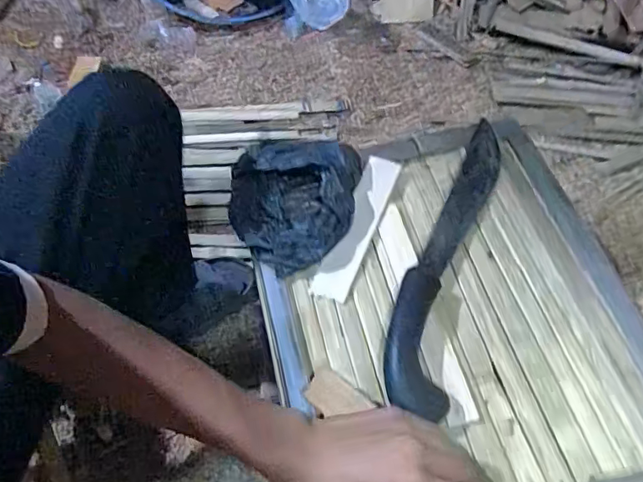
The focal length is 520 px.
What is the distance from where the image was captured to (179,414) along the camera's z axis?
373 mm

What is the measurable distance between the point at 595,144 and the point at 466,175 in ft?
2.151

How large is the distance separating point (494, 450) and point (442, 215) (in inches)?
9.23

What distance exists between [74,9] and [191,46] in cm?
34.2

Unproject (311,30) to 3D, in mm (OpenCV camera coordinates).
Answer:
(-26, -537, 1317)

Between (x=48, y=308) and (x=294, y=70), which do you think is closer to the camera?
(x=48, y=308)

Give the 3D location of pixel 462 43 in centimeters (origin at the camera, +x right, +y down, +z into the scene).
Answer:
(34.5, -48.5, 129.0)

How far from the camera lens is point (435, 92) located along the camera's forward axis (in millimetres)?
1176

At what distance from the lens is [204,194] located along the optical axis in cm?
100.3

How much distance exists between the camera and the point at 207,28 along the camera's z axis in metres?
1.316

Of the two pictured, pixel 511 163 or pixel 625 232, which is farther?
pixel 625 232

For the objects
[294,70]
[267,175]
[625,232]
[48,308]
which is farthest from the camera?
[294,70]

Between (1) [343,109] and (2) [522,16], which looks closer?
(1) [343,109]

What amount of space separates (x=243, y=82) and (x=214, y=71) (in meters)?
0.088

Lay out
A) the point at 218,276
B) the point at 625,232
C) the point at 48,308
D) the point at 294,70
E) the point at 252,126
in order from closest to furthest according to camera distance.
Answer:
the point at 48,308, the point at 218,276, the point at 625,232, the point at 252,126, the point at 294,70

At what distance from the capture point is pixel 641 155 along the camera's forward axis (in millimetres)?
1074

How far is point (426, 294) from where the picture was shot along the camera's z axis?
1.648 ft

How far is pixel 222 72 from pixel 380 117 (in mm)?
392

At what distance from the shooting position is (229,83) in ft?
3.951

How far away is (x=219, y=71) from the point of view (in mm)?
1217

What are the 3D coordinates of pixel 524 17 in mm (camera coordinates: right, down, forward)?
(499, -551, 1298)

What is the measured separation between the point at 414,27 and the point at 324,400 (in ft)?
3.780

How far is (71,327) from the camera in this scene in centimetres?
37.0
